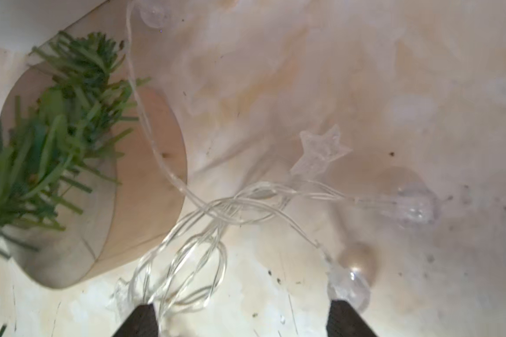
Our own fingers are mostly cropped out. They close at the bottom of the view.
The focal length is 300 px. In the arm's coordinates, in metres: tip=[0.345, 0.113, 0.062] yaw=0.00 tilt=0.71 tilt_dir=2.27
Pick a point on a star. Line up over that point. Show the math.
Star: at (325, 149)
Where the gripper would land: (295, 279)
Gap right in the image ≈ 0.015 m
Gap up in the image ≈ 0.058 m
Image right, in the arm's axes = (cos(yaw), sin(yaw)) = (cos(0.00), sin(0.00)) = (1.000, 0.000)
Image up, in the arm's axes = (-sin(yaw), cos(yaw)) = (0.000, 1.000)
Move = gap right × image right + gap up × image up = 0.015 × (1.000, 0.000) + 0.058 × (0.000, 1.000) = (0.015, 0.058) m
New position = tip + move = (0.345, 0.113) + (0.015, 0.058) = (0.360, 0.171) m
Length of the move = √(0.015² + 0.058²) = 0.060 m
Lined up before moving (within 0.02 m)? 0.060 ≥ 0.02, so no
